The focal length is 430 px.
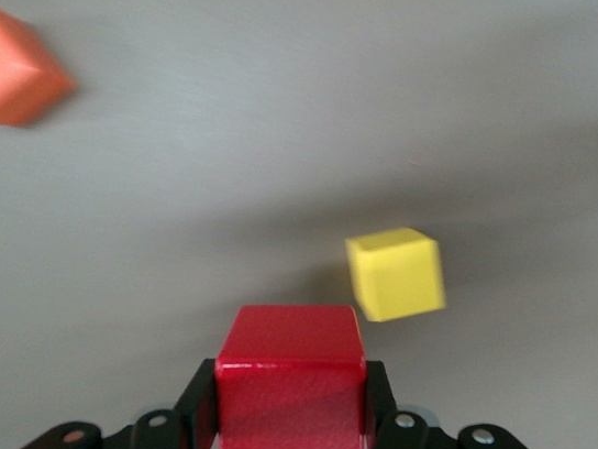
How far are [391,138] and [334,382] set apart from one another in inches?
8.29

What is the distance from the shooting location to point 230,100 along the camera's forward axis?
296 millimetres

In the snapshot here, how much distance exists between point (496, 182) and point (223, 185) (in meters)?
0.205

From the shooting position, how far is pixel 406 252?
0.902 feet

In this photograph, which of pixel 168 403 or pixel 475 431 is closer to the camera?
pixel 475 431

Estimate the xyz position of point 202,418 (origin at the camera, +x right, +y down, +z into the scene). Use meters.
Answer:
(-0.029, 0.059, 0.132)

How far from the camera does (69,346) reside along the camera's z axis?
0.316 meters

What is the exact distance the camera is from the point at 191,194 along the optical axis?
305 mm

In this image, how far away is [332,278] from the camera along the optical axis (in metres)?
0.323

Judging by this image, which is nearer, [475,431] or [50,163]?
[475,431]

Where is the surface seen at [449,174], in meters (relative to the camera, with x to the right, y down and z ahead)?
(0.113, -0.038, 0.315)

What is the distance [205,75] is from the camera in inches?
11.48

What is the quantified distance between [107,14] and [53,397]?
274mm

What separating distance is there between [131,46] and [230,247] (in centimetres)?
15.0

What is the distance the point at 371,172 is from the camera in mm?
311

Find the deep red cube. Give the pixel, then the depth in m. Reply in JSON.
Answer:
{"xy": [290, 340], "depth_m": 0.154}

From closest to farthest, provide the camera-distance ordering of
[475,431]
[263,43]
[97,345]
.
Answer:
[475,431] < [263,43] < [97,345]

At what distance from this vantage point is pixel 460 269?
33.0 centimetres
